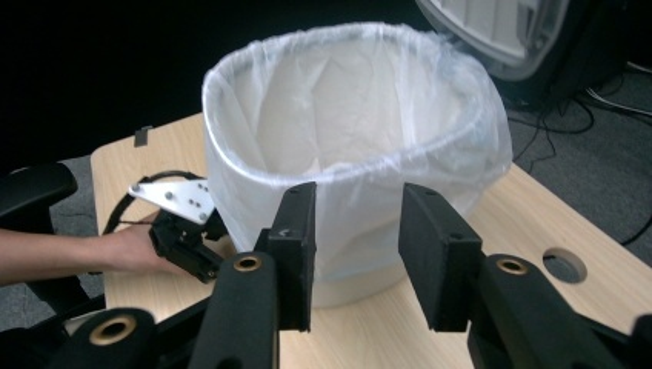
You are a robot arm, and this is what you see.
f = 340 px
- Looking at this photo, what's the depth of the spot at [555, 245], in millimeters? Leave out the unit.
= 433
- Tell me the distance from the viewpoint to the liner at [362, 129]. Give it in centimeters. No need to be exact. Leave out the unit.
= 41
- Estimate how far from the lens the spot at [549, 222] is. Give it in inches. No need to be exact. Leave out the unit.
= 18
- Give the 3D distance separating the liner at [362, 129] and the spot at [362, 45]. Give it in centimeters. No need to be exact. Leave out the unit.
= 11
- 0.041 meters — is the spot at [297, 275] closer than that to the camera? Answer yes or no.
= no
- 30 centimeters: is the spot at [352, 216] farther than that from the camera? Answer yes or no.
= no
